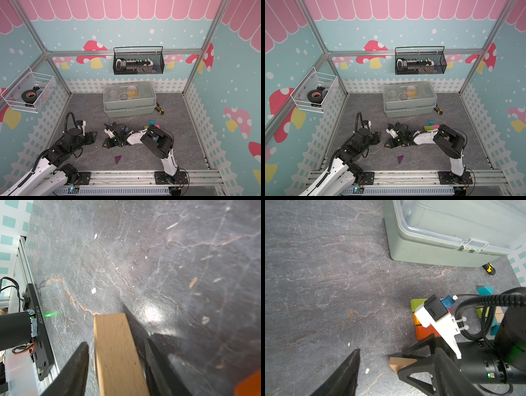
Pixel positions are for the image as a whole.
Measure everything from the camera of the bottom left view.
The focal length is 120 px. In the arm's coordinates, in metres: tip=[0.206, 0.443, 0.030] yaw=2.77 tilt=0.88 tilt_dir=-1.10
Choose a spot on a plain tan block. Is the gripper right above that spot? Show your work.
Plain tan block: at (118, 352)
Where the gripper would land: (116, 352)
Gap right in the picture ≈ 0.012 m
Gap up in the picture ≈ 0.008 m
Picture right, in the arm's axes = (cos(yaw), sin(yaw)) = (cos(2.77), sin(2.77)) = (-0.932, 0.363)
Picture up, in the arm's axes = (-sin(yaw), cos(yaw)) = (-0.363, -0.932)
Move = gap right * picture right + gap up * picture up = 0.012 * (-0.932, 0.363) + 0.008 * (-0.363, -0.932) = (-0.014, -0.003) m
New position = tip + move = (0.206, 0.443) + (-0.014, -0.003) = (0.192, 0.440) m
Distance to move = sqrt((-0.014)^2 + (-0.003)^2) = 0.014 m
Lined up (within 0.02 m)? 0.014 < 0.02, so yes
